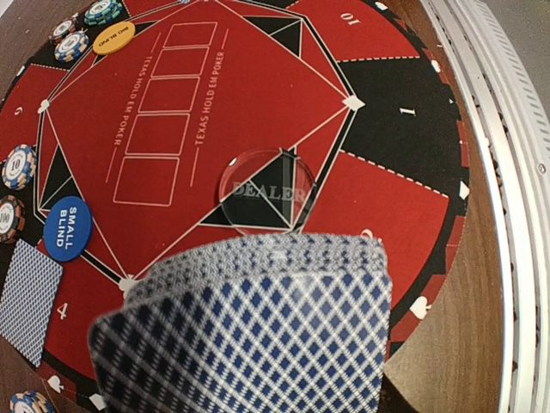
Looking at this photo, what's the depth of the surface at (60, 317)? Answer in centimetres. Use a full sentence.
The surface at (60, 317) lies at roughly 16 cm from the camera.
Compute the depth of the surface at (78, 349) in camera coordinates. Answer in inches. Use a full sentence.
In camera coordinates, the surface at (78, 349) has a depth of 6 in.
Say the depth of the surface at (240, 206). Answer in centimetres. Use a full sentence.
In this image, the depth of the surface at (240, 206) is roughly 18 cm.
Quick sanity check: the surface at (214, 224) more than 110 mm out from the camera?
yes
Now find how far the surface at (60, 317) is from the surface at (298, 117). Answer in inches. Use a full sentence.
Between the surface at (298, 117) and the surface at (60, 317), the distance is 9 in.
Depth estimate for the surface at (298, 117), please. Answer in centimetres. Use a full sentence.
The range from the camera to the surface at (298, 117) is 20 cm.
